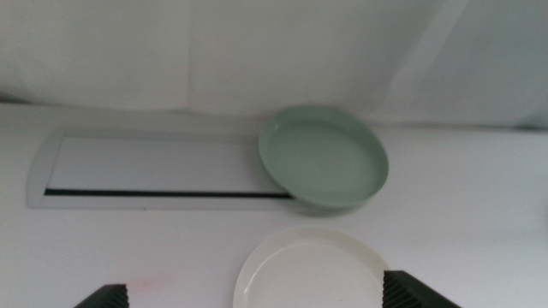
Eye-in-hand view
Q1. the white bowl seen at x=310, y=269 further from lens than the green bowl seen at x=324, y=157
A. No
B. Yes
A1. A.

Q2. what is the distance from camera to point x=451, y=146 minus the distance to point x=297, y=251
A. 25.3 centimeters
B. 14.7 centimeters
A2. B.

Q3. Is point x=108, y=112 farther from the camera than point x=146, y=192?
A. No
B. Yes
A3. B.

Q4. the depth at point x=161, y=45?
A. 108.3 centimeters
B. 162.5 centimeters
C. 72.2 centimeters
D. 48.1 centimeters
A4. D.

Q5. Determine whether point x=7, y=83 is positioned farther from the camera than point x=68, y=279.
A. No
B. Yes
A5. B.

